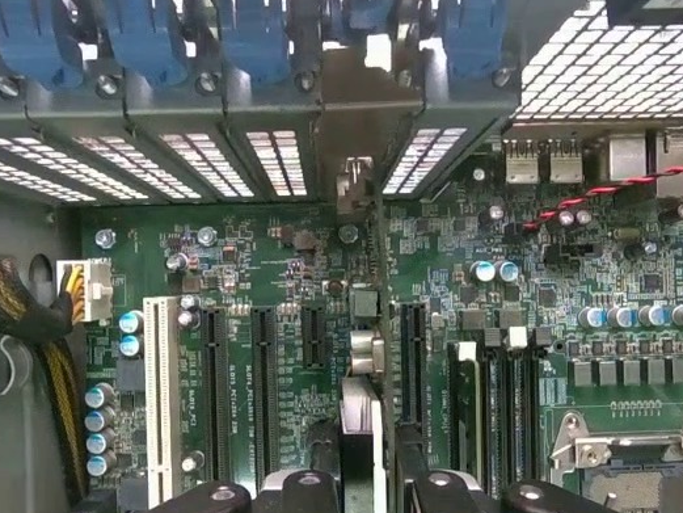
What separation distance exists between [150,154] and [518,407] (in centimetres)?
16.9

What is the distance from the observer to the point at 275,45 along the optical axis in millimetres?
98

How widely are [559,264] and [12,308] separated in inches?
7.85

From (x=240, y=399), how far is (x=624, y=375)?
0.16m

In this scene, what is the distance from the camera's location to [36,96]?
0.351 ft

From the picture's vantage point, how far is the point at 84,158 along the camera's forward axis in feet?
0.46

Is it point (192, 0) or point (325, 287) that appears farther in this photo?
point (325, 287)

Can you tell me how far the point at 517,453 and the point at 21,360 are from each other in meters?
0.19

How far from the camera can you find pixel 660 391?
0.21 meters

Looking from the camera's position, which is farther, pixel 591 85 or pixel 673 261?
pixel 673 261

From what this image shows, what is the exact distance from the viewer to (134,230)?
0.21 metres

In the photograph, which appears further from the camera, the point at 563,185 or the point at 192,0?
the point at 563,185

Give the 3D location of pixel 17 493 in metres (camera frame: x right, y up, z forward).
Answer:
(-0.113, -0.082, 0.173)

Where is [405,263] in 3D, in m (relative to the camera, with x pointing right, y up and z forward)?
(0.027, -0.003, 0.216)

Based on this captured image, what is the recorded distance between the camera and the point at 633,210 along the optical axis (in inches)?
8.64

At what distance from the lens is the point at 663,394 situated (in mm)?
215

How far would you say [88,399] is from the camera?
0.660 feet

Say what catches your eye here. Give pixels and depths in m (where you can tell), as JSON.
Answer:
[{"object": "gpu", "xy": [362, 425]}, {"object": "motherboard", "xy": [582, 293], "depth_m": 0.217}]
